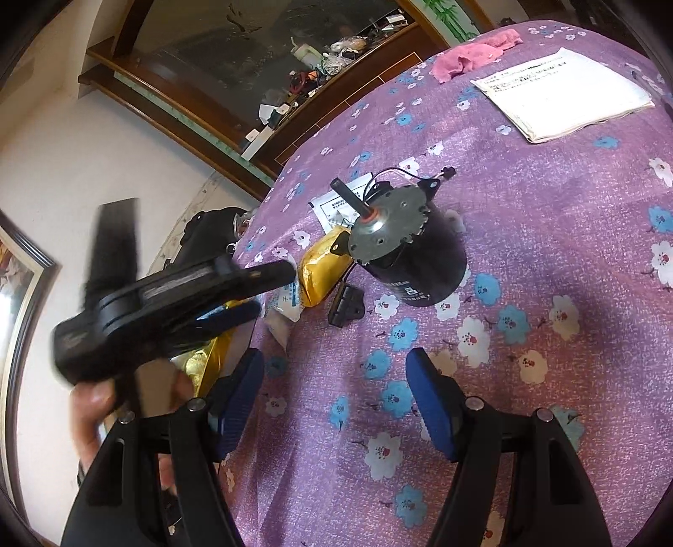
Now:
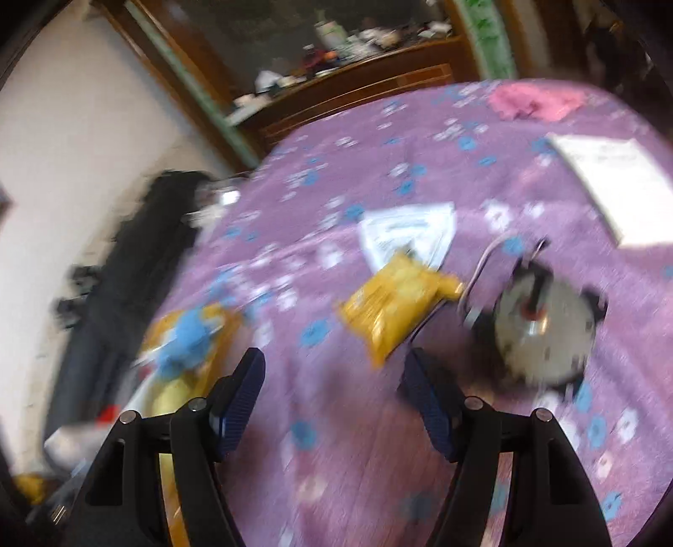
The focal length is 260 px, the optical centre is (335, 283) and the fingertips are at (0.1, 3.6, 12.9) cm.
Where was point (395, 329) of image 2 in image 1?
[320, 275]
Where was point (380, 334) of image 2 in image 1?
[307, 282]
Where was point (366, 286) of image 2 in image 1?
[308, 251]
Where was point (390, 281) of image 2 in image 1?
[320, 243]
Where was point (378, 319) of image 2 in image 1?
[306, 269]
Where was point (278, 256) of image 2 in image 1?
[268, 251]
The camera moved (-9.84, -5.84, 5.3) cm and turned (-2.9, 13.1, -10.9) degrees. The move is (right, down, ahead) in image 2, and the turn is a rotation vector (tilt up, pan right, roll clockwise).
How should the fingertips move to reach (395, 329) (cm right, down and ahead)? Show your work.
In image 1: (320, 275)
Lens distortion: small
Corrected for the turn = (320, 275) rotated by (2.9, -13.1, 10.9) degrees = (262, 253)
Shift in x = 262 - 395 = -133 px
Pixels from centre = 262 - 335 = -73 px
Depth = (focal length * move right - pixels from centre * move ahead) / shift = (260 * (-9.84) - (-73) * 5.3) / (-133) = (-2558.4 - (-386.9)) / (-133) = -2171.5 / (-133) = 16.3 cm
Right of the camera ~ 3.9 cm
Down from the camera ~ 3.0 cm
From the fingertips = (right, down, depth) - fingertips = (3.9, 3.0, 16.3) - (0.1, 3.6, 12.9) = (3.8, -0.6, 3.4) cm
Would the fingertips close on that exact spot? no
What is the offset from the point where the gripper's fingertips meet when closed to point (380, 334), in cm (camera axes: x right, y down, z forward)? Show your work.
In image 1: (307, 282)
Lens distortion: small
Corrected for the turn = (307, 282) rotated by (2.9, -13.1, 10.9) degrees = (247, 257)
Shift in x = 247 - 380 = -133 px
Pixels from centre = 247 - 335 = -88 px
Depth = (focal length * move right - pixels from centre * move ahead) / shift = (260 * (-9.84) - (-88) * 5.3) / (-133) = (-2558.4 - (-466.4)) / (-133) = -2092 / (-133) = 15.7 cm
Right of the camera = (x - centre x) * depth / focal length = (380 - 335) * 15.7 / 260 = 2.7 cm
Down from the camera = (y - centre y) * depth / focal length = (334 - 283) * 15.7 / 260 = 3.1 cm
From the fingertips = (right, down, depth) - fingertips = (2.7, 3.1, 15.7) - (0.1, 3.6, 12.9) = (2.6, -0.5, 2.8) cm
Would the fingertips close on that exact spot? no
